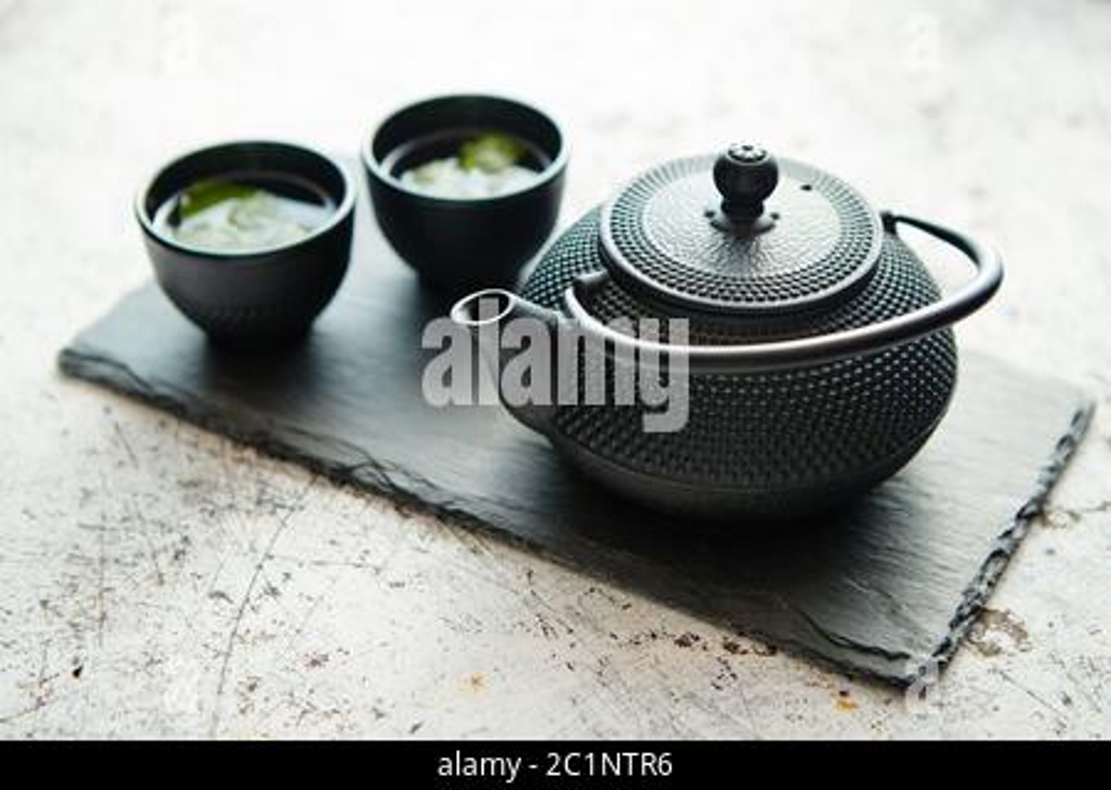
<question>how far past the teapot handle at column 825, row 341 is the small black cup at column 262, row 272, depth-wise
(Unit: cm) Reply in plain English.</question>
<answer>By about 11.2 cm.</answer>
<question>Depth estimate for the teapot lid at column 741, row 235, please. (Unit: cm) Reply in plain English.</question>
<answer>66.0 cm or so.</answer>
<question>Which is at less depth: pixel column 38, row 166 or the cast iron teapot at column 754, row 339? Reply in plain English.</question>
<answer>The cast iron teapot at column 754, row 339.</answer>
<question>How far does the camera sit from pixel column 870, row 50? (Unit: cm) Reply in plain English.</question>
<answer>About 96.8 cm.</answer>
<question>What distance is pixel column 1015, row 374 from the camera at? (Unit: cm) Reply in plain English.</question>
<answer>Estimated at 75.3 cm.</answer>
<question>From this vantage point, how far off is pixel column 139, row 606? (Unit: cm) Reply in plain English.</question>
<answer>I'd say 67.8 cm.</answer>
